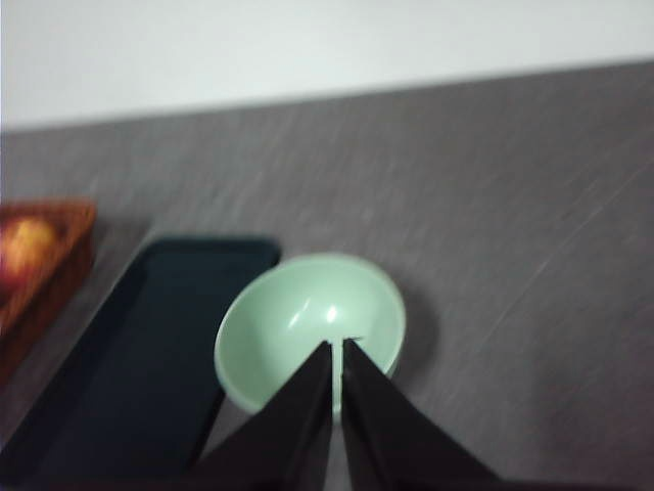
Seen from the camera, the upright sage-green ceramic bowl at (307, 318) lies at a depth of 39.6 cm.
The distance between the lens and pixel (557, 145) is 49.7 cm.
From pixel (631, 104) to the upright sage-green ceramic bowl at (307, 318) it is 43.8 cm.
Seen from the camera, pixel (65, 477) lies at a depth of 34.0 cm.
